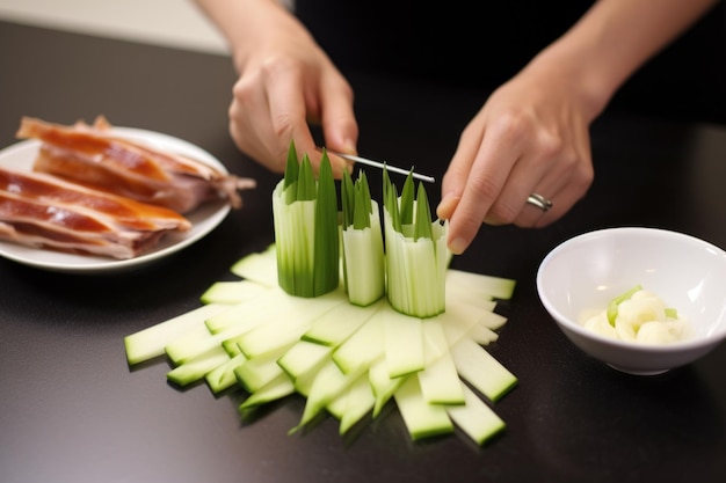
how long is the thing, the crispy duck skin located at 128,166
Roughly 18.0 cm at its longest.
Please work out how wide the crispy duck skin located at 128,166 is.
About 4.1 cm across.
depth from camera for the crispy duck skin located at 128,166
About 96.8 cm.
